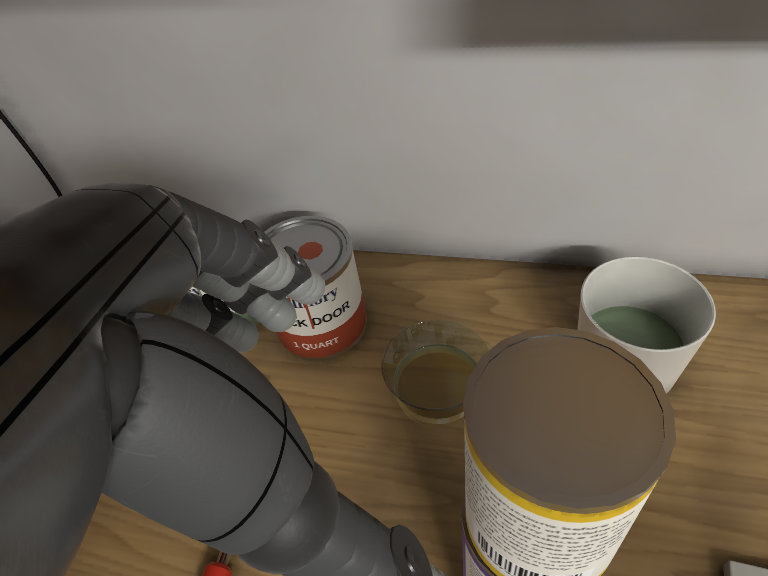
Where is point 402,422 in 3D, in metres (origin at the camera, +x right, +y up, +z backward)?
(0.019, -0.138, -0.582)

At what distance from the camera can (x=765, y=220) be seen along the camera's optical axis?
1.962 ft

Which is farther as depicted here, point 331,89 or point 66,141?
point 66,141

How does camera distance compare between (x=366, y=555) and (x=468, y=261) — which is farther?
(x=468, y=261)

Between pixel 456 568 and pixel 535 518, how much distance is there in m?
0.32

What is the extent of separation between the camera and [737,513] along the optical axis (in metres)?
0.49

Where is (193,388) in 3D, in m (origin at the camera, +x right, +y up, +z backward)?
(-0.025, -0.013, -0.074)

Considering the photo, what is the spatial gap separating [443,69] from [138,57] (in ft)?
1.08

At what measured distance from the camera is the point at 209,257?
129 mm

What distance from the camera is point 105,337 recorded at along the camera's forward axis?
72 mm

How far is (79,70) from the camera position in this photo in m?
0.64

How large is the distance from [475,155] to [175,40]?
334 mm

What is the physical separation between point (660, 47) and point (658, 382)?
39.5 centimetres

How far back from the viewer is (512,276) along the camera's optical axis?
2.294 feet

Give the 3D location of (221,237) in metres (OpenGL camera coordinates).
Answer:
(-0.037, 0.012, -0.130)

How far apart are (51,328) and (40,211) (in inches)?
1.31

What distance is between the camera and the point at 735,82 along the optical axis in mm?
500

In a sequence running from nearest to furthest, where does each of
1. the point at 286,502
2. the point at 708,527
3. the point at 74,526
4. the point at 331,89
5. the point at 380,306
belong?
the point at 74,526
the point at 286,502
the point at 708,527
the point at 331,89
the point at 380,306

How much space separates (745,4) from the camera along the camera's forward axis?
45.4 cm

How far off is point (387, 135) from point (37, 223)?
56.2 cm

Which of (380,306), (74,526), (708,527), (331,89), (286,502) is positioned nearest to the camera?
(74,526)

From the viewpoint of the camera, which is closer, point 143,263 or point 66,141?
point 143,263

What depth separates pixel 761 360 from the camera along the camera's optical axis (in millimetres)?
584
